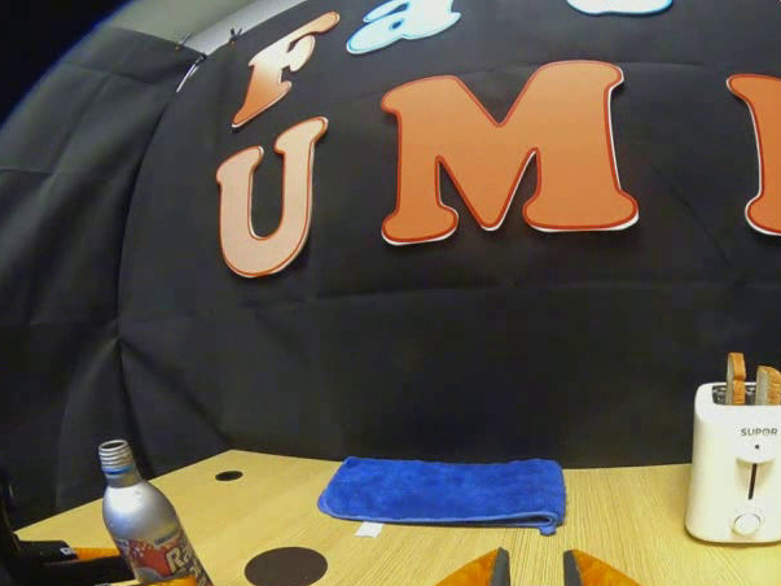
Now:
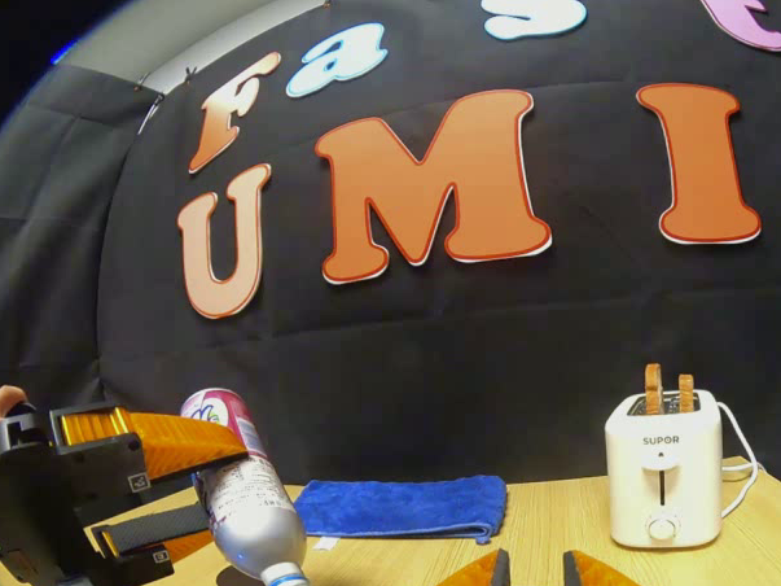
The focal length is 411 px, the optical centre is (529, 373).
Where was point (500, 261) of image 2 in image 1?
[582, 233]
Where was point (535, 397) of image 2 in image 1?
[604, 379]
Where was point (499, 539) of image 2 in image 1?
[564, 530]
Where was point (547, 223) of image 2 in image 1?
[634, 199]
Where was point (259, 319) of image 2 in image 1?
[302, 279]
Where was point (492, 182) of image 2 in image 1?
[578, 151]
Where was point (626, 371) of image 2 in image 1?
[699, 359]
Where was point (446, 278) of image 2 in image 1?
[520, 246]
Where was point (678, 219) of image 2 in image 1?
[763, 209]
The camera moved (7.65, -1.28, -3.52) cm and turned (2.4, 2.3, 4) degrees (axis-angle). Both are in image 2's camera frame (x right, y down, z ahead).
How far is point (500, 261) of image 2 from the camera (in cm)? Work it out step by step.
In image 1: (582, 233)
Lens distortion: too large to triangulate
Estimated depth ≈ 56.9 cm
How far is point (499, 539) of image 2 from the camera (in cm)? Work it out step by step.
In image 1: (564, 530)
Lens distortion: too large to triangulate
Estimated depth ≈ 48.0 cm
